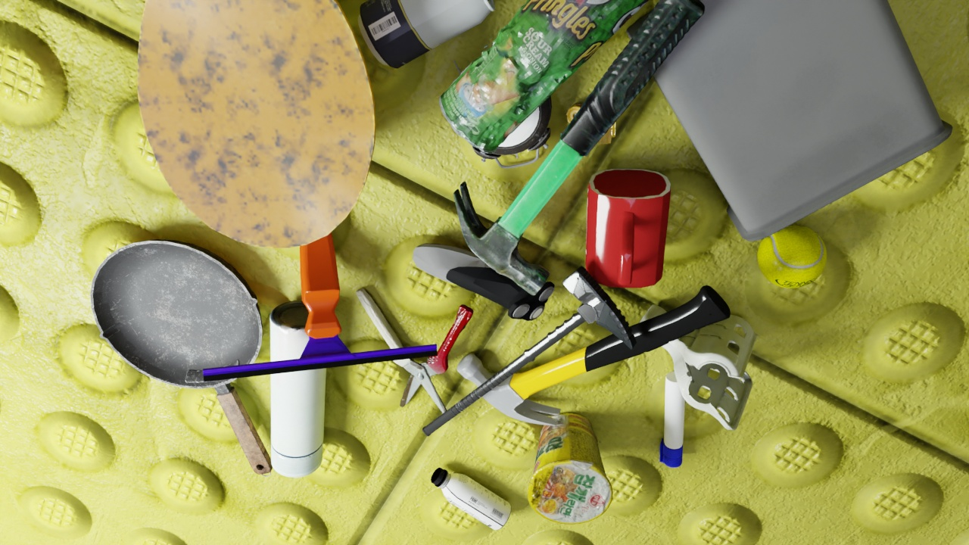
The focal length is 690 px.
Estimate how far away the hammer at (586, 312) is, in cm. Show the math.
Opposite edges: (425, 435), (588, 273)
True span across the view ≈ 25.8 cm
Span in pixels = √((588 − 425)² + (435 − 273)²) = 230 px
Depth = focal length × true span / span in pixels = 690 × 25.8 / 230 = 77.4 cm
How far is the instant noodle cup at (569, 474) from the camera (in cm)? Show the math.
Opposite edges: (569, 413), (569, 522)
True span across the view ≈ 13.3 cm
Span in pixels = 522 − 413 = 109 px
Depth = focal length × true span / span in pixels = 690 × 13.3 / 109 = 84.2 cm
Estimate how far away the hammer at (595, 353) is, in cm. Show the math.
Opposite edges: (502, 413), (729, 308)
True span across the view ≈ 27.3 cm
Span in pixels = √((729 − 502)² + (413 − 308)²) = 250 px
Depth = focal length × true span / span in pixels = 690 × 27.3 / 250 = 75.3 cm
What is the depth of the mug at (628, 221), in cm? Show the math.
Opposite edges: (628, 169), (628, 288)
True span across the view ≈ 11.8 cm
Span in pixels = 288 − 169 = 119 px
Depth = focal length × true span / span in pixels = 690 × 11.8 / 119 = 68.4 cm
